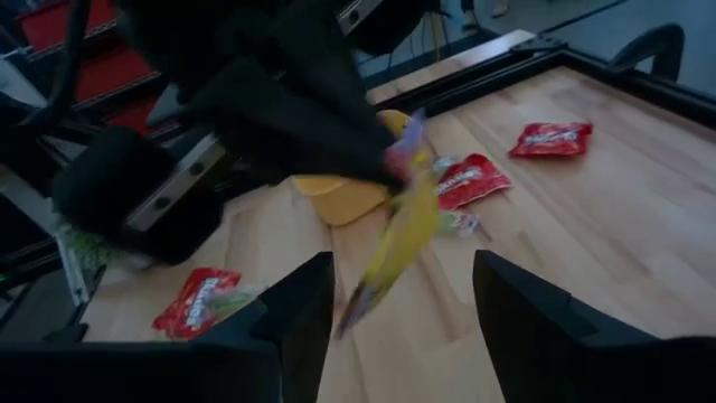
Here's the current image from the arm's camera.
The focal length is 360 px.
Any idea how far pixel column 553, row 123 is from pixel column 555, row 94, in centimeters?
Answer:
About 8.1 cm.
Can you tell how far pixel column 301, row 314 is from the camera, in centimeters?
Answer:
About 7.1 cm.
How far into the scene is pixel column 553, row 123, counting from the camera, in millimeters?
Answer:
About 426 mm.
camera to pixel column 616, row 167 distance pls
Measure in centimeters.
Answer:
About 35.2 cm.
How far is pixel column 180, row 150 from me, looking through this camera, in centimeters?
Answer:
About 15.4 cm.
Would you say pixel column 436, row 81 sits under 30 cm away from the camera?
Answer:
No.
